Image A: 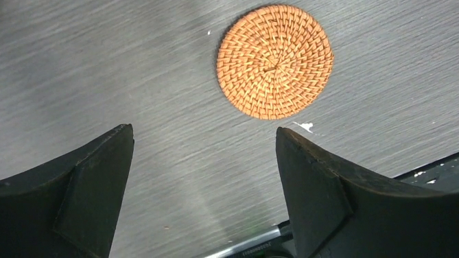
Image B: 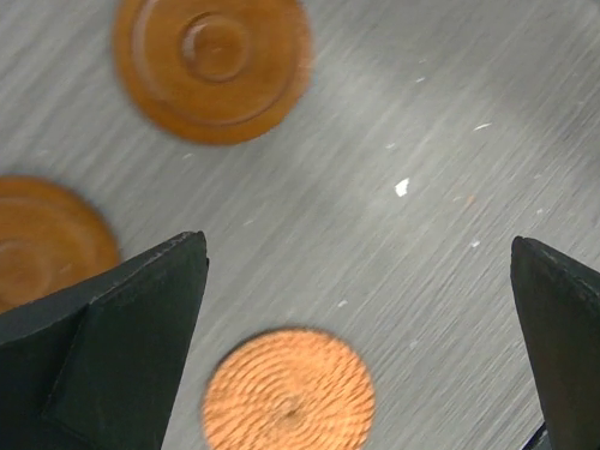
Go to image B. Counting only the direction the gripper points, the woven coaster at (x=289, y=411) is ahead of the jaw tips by 0.7 inches.
